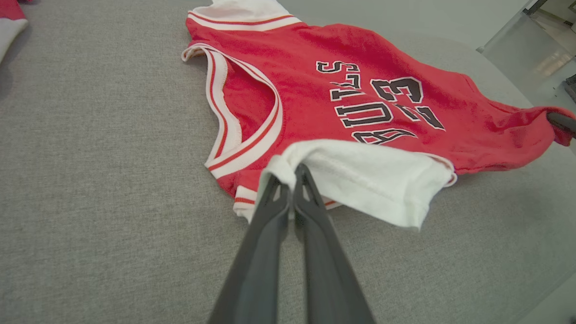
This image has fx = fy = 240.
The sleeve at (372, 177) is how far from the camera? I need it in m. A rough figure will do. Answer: 0.13
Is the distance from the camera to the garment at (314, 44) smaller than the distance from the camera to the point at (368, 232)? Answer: No
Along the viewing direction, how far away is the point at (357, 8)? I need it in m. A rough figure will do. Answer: 0.71
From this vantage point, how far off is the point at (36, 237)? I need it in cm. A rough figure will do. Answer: 14
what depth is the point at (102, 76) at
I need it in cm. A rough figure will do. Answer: 21
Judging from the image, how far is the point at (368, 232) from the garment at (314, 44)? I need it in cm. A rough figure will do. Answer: 25
